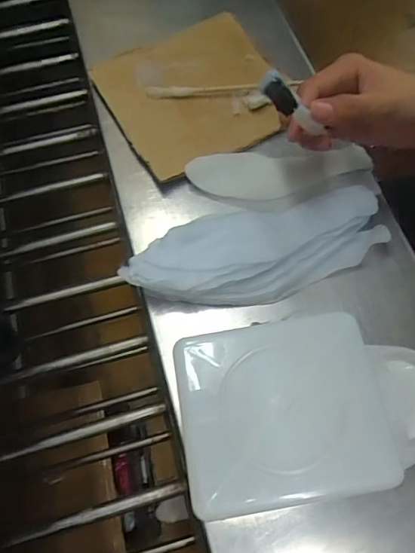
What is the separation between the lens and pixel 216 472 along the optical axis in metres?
0.23

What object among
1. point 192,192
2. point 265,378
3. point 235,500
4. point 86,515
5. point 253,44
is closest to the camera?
point 235,500

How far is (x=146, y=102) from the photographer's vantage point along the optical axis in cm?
45.9

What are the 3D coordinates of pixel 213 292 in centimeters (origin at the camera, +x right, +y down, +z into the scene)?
(0.5, 1.3, 35.8)

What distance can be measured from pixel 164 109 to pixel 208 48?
0.310 feet

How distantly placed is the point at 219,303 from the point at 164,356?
6.3cm

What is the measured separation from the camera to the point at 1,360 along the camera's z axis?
0.39 m

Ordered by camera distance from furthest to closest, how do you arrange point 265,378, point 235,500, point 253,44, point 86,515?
1. point 253,44
2. point 86,515
3. point 265,378
4. point 235,500

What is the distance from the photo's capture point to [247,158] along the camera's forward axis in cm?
43.1

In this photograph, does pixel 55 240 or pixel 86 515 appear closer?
pixel 86 515

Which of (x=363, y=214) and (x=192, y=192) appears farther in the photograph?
(x=192, y=192)

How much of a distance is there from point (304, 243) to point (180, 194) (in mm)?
128

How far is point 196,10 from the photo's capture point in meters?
0.56

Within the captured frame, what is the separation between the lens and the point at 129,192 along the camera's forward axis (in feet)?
1.38

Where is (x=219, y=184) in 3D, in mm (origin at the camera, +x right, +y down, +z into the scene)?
(11, -87, 416)

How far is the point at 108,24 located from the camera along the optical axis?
1.765 feet

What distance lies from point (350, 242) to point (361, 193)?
0.05m

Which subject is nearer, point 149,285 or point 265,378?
point 265,378

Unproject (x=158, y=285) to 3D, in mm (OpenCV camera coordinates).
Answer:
(-38, 7, 348)

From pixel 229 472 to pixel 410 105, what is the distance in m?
0.28

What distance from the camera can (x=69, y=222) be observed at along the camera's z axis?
2.511 feet

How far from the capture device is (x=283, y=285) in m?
0.37

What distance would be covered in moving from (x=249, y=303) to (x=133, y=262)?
10.0 cm
